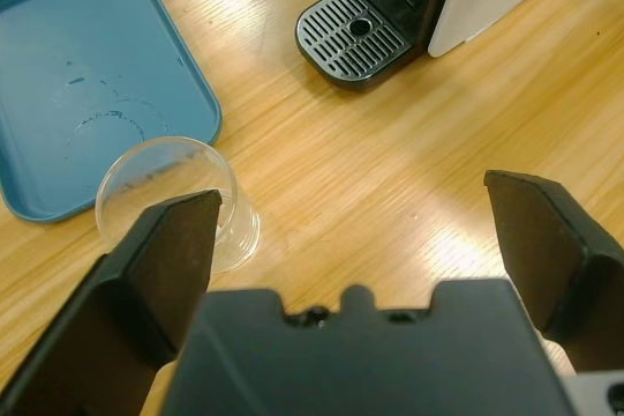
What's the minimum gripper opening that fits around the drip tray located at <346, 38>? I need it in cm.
8.0 cm
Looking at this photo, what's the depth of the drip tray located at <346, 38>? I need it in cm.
28.5 cm
